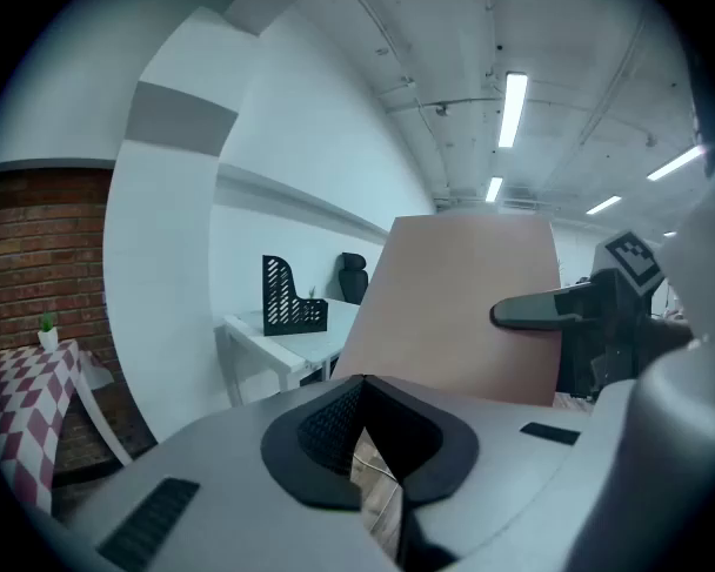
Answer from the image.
(1) Which one is more distant from the lens: the surface at (373, 150) or the surface at (403, 210)?
Solution: surface at (403, 210)
(2) As seen in the photo, which lies farther from the camera: the surface at (385, 135) or the surface at (323, 254)?
Solution: surface at (385, 135)
(3) The surface at (526, 321) or the surface at (346, 267), which one's closer?
Solution: surface at (526, 321)
(4) Between the surface at (385, 135) and the surface at (503, 145), what's the distance in centimeters? Just the number.
Solution: 158
